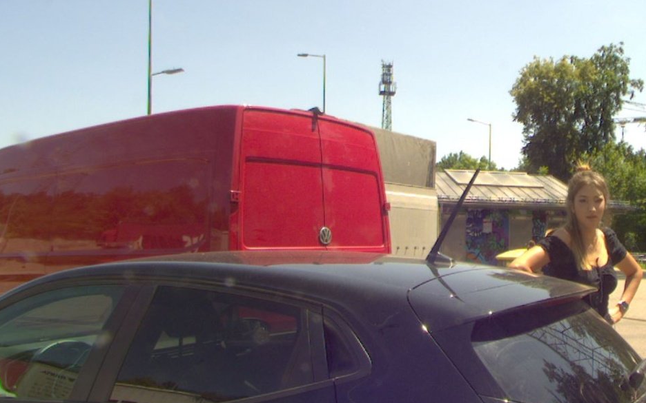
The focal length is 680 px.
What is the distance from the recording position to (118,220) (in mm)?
6036

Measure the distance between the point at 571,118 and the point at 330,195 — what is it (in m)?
60.7

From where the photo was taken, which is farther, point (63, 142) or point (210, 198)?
point (63, 142)

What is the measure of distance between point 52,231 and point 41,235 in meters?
0.20

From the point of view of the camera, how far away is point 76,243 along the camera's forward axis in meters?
6.53

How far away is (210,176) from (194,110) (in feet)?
1.89

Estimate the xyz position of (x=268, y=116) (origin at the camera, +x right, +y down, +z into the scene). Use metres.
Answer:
(-0.40, -0.62, 5.38)

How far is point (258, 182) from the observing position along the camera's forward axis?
17.2 feet

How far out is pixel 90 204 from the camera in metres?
6.41

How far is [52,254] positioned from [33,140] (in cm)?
135

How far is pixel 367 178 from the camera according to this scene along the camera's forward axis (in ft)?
19.9

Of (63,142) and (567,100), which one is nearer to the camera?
(63,142)

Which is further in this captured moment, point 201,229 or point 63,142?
point 63,142

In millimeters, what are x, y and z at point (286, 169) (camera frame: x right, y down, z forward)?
(-271, -239, 5410)

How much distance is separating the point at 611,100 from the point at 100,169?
61.5 metres

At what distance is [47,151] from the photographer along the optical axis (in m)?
7.20

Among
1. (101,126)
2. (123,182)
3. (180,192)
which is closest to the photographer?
(180,192)

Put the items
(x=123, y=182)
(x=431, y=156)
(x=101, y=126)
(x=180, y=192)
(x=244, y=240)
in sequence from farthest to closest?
(x=431, y=156) > (x=101, y=126) > (x=123, y=182) > (x=180, y=192) > (x=244, y=240)

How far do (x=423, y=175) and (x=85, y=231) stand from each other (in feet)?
14.8

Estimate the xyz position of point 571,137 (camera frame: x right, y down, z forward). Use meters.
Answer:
(23.20, -5.86, 61.00)

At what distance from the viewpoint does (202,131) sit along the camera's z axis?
5440 millimetres

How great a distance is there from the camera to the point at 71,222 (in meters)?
6.59

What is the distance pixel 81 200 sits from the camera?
6.55 m
